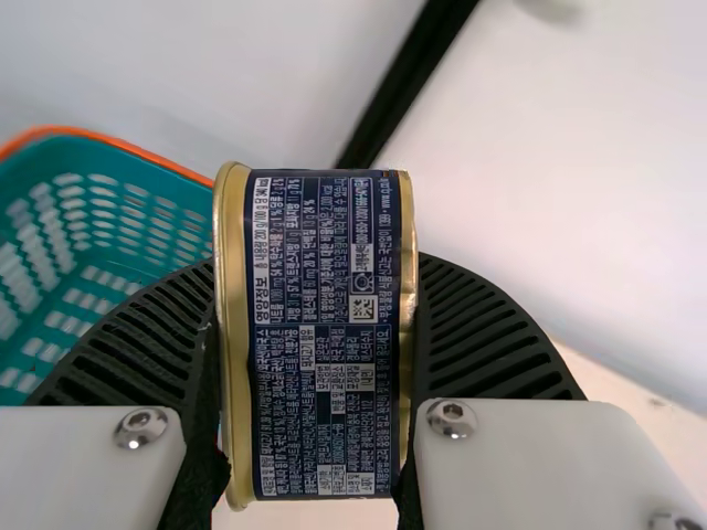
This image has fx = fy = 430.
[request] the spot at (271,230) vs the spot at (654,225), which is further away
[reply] the spot at (654,225)
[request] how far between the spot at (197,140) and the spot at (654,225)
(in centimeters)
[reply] ~54.4 centimeters
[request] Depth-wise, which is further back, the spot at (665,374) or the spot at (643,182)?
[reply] the spot at (665,374)
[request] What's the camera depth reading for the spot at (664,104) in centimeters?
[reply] ~39.2 centimeters
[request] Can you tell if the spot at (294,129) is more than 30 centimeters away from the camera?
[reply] yep
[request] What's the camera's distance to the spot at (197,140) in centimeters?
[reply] ~53.6 centimeters
